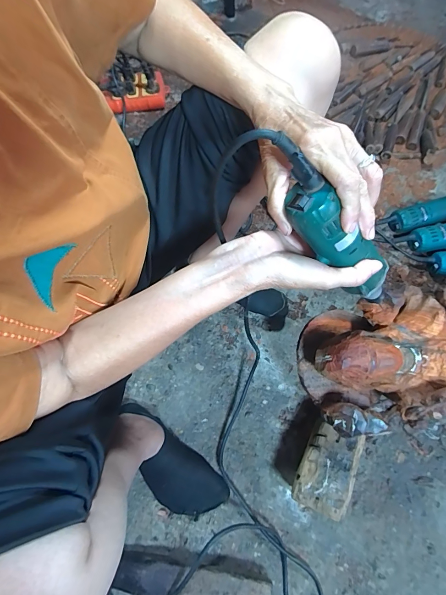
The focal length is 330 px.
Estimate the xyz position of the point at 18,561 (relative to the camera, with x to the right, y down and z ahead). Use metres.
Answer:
(-0.113, 0.147, 0.192)

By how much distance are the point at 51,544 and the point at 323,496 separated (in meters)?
0.360

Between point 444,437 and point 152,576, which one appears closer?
point 152,576

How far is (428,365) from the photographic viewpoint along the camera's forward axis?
408mm

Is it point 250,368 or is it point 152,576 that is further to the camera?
point 250,368

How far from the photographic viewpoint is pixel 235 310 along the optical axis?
66.9 centimetres

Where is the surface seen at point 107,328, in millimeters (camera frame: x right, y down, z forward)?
(-108, 29, 317)

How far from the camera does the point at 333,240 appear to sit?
289mm

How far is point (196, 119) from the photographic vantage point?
15.39 inches

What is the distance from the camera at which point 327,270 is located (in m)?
0.305

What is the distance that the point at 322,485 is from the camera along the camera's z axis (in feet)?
1.485

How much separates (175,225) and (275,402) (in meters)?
0.362

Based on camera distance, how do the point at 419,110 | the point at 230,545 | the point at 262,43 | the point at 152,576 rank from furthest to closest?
the point at 419,110
the point at 230,545
the point at 152,576
the point at 262,43

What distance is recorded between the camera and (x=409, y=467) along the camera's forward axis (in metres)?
0.549

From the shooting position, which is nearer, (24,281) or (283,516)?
(24,281)

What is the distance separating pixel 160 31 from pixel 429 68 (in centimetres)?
93.9

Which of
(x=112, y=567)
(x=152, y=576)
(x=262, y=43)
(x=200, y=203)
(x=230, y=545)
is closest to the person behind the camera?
(x=112, y=567)

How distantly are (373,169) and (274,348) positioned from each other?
0.413 meters

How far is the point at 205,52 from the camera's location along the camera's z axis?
1.068 ft

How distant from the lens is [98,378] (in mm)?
316

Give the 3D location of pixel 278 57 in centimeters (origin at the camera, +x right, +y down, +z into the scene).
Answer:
(6.0, -26.1, 34.9)

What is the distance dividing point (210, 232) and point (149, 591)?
499mm

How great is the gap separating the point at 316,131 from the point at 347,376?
0.274 metres
